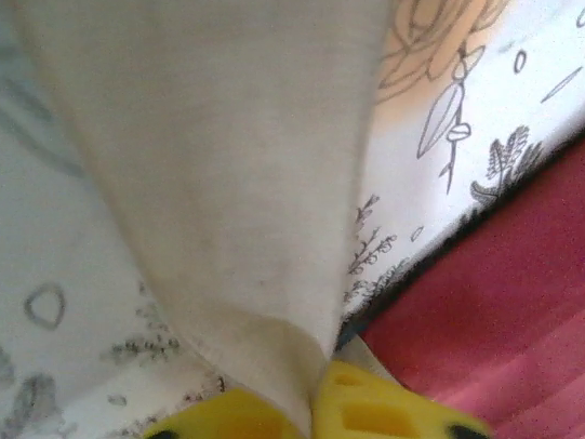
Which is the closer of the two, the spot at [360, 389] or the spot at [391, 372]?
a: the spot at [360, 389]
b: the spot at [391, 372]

a

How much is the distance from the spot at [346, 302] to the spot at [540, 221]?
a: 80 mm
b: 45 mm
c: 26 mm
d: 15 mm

b

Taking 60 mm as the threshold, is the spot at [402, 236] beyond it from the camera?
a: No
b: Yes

b

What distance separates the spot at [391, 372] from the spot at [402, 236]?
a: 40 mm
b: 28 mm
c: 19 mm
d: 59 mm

a

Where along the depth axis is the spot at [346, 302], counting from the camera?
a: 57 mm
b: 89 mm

b

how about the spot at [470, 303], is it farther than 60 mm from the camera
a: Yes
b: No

a

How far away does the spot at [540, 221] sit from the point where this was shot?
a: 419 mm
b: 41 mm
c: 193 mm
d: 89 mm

d

